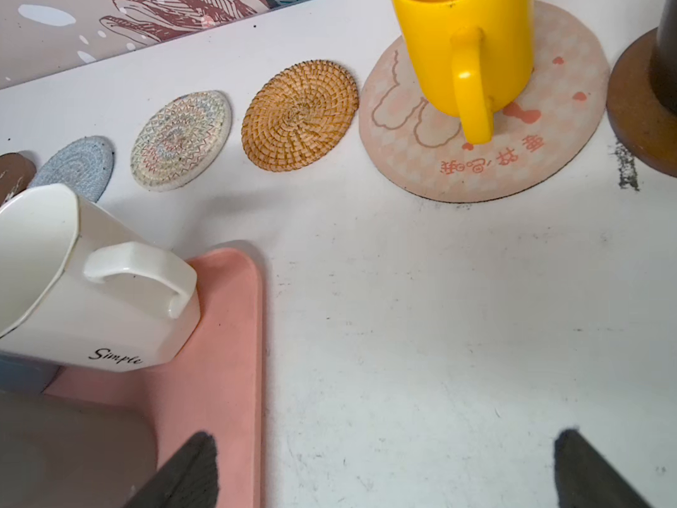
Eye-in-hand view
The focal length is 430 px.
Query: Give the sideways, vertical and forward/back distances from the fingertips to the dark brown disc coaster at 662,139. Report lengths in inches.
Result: right: 6.4, up: 0.4, forward: 6.7
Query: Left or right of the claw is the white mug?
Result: left
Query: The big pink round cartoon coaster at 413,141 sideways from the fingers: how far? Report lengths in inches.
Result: right: 1.0
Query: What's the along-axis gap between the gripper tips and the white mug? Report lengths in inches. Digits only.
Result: 4.1
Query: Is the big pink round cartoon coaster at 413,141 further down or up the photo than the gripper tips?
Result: up
